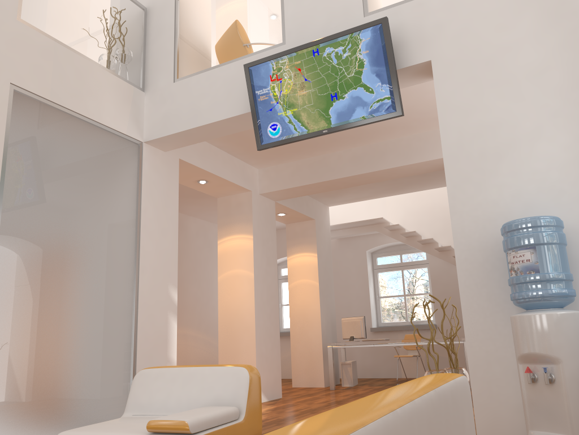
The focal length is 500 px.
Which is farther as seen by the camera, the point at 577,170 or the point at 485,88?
the point at 485,88

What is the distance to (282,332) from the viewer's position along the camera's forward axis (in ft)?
37.1

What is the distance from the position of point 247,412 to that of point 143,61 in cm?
427

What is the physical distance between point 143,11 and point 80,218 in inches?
108

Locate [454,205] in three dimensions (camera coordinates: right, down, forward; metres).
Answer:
(1.25, -0.09, 3.81)

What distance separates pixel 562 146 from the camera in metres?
3.54

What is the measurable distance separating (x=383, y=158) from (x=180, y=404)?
4.57m

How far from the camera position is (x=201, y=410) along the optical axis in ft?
9.38

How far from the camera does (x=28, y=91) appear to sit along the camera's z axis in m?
4.35

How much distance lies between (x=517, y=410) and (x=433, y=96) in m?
3.49

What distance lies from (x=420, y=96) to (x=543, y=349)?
3399mm

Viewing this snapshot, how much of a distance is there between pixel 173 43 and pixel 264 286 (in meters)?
3.58

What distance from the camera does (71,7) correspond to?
4.93 metres

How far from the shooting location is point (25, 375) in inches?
156

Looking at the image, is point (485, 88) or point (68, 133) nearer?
point (485, 88)

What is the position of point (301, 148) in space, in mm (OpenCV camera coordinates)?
(169, -962, 6967)

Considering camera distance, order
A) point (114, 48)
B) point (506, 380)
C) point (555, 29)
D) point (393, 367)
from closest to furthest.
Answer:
point (506, 380), point (555, 29), point (114, 48), point (393, 367)

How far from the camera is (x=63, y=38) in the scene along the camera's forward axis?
4.79 m

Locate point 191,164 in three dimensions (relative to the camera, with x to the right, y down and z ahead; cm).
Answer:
(-122, -66, 628)

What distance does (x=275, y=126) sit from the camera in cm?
461

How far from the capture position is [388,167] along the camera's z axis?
22.1 ft

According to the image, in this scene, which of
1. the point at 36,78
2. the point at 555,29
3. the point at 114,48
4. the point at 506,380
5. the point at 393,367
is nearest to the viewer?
the point at 506,380

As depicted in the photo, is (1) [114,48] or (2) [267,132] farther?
(1) [114,48]
